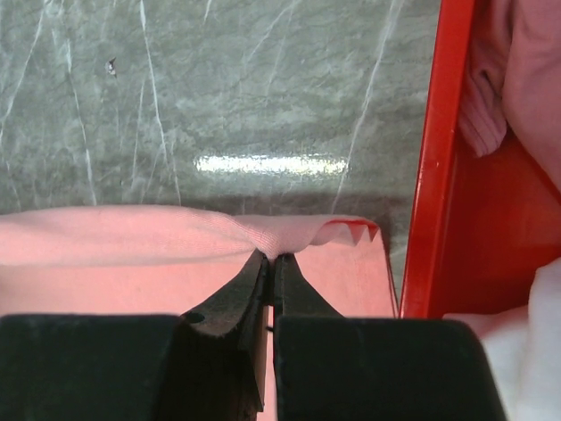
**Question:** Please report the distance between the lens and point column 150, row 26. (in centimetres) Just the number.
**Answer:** 30.7

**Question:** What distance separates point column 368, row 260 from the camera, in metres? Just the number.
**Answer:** 0.256

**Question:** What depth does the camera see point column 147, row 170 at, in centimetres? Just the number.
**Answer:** 32.8

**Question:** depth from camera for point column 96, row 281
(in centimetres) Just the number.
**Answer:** 35.3

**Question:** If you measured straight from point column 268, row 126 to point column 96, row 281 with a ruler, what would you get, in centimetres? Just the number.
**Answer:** 23.5

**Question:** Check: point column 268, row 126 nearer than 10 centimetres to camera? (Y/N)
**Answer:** N

